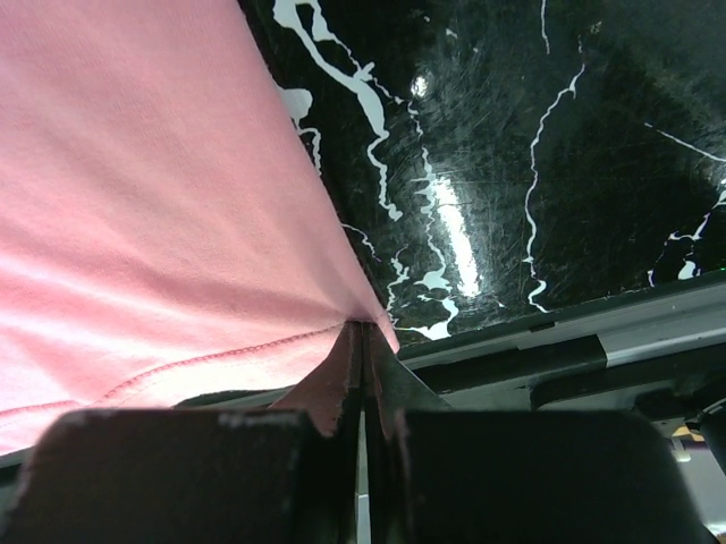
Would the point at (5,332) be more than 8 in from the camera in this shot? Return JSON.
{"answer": false}
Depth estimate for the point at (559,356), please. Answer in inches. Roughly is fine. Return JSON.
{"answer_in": 7}
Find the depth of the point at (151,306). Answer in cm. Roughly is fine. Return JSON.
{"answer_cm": 13}
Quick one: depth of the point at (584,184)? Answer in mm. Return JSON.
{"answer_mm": 113}
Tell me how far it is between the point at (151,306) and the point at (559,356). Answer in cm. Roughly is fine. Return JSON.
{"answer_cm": 16}
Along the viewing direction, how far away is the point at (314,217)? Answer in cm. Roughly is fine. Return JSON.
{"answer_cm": 11}
